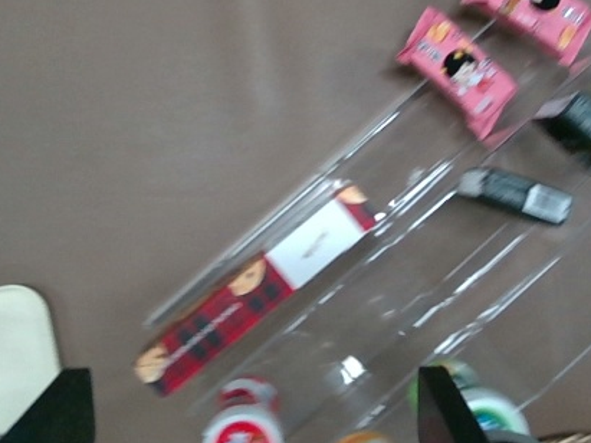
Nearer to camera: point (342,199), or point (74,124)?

point (342,199)

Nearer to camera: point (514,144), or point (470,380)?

point (470,380)

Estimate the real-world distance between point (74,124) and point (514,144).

approximately 18.0 inches

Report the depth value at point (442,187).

approximately 22.7 inches

